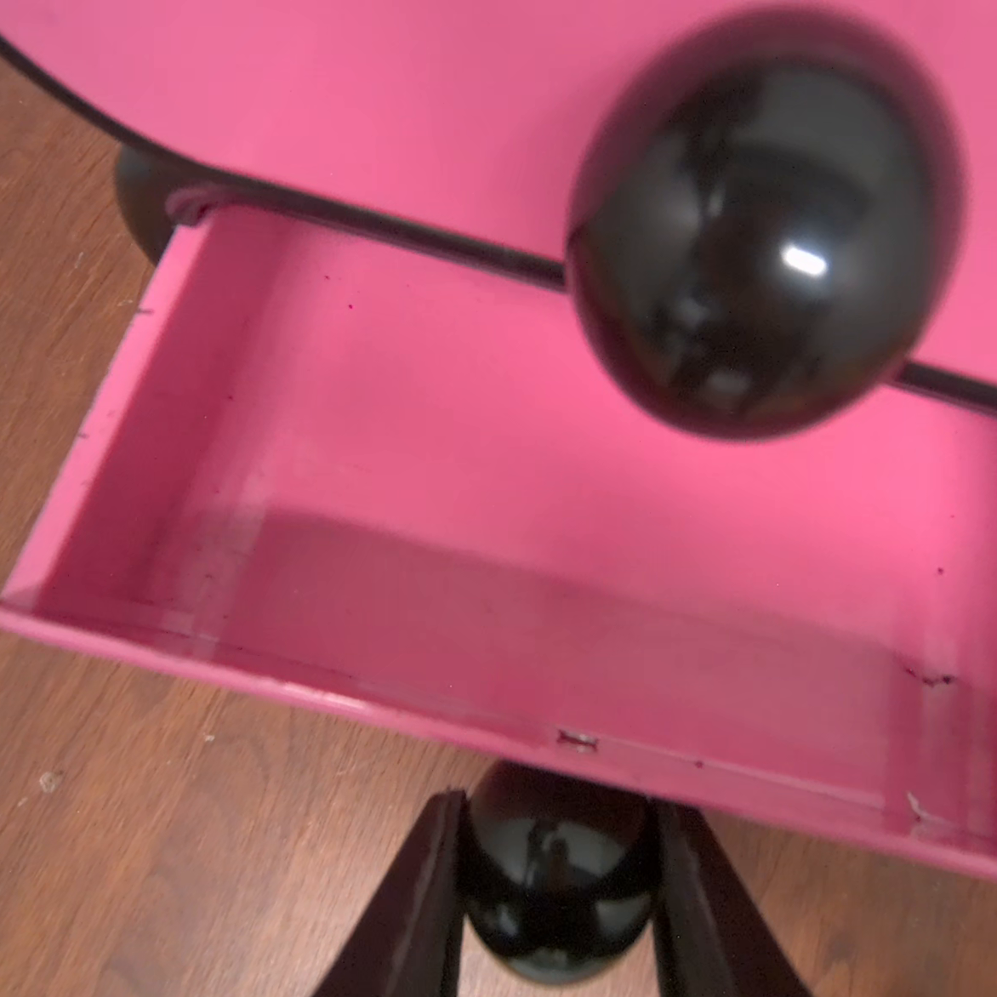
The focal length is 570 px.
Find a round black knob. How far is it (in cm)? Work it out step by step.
Position in the image: (558, 852)
Edges: (460, 857), (653, 903)
Span in pixels = sqrt((653 - 460)^2 + (903 - 857)^2) = 198 px
Real span: about 2.8 cm
Depth = focal length * real span / span in pixels = 570 * 2.8 / 198 = 8.1 cm
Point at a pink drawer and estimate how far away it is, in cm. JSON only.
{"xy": [371, 515], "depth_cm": 10.5}
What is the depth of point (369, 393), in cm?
11.0
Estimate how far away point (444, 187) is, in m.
0.07
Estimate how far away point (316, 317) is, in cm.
11.2
